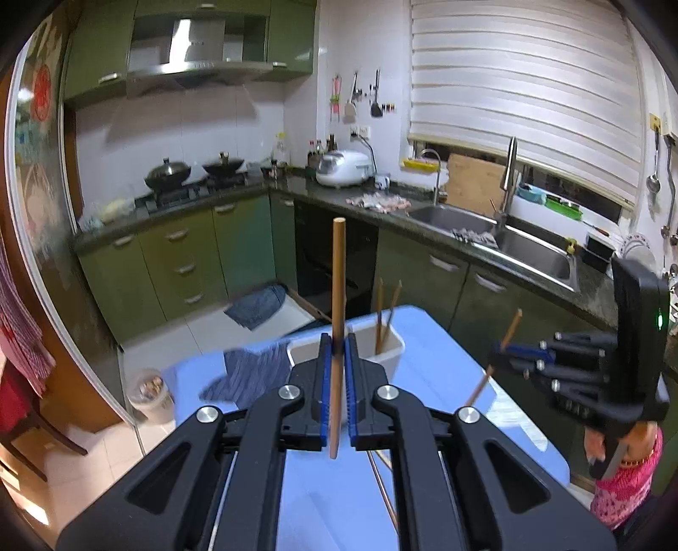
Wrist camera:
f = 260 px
* **the spot at pixel (254, 194) depth estimate:** 59.9 in
* **the spot at pixel (117, 315) depth estimate:** 45.6 in
* **the spot at pixel (184, 88) depth estimate:** 48.6 in
* **the spot at pixel (515, 203) depth estimate:** 40.9 in
* **the spot at pixel (284, 332) depth estimate:** 63.0 in
